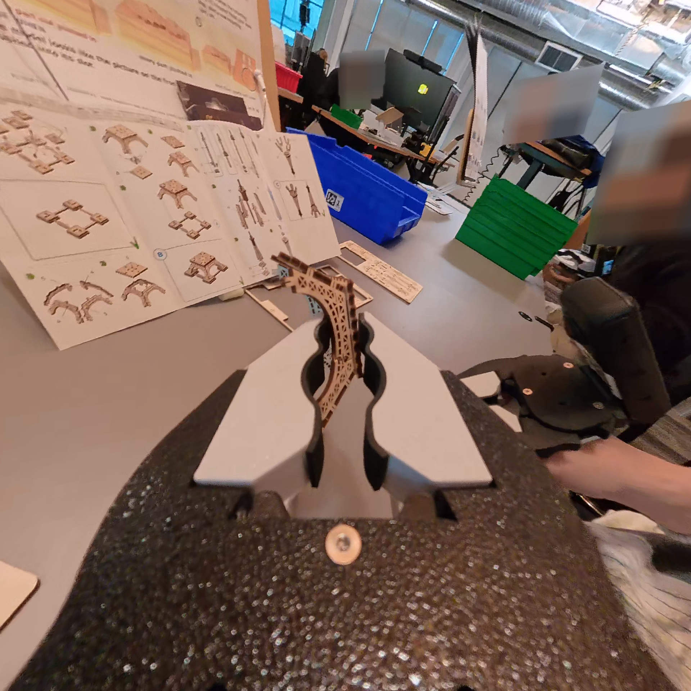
<question>Depth check: which is nearer the camera, point (x=618, y=81) or point (x=496, y=394)?</question>
<answer>point (x=496, y=394)</answer>
<question>farther from camera: the lattice arch leg at (x=336, y=340) or point (x=257, y=37)?</question>
<answer>point (x=257, y=37)</answer>
<question>Assess if point (x=415, y=412) is at a larger distance from the camera than point (x=367, y=357). Yes or no?</question>
<answer>No</answer>
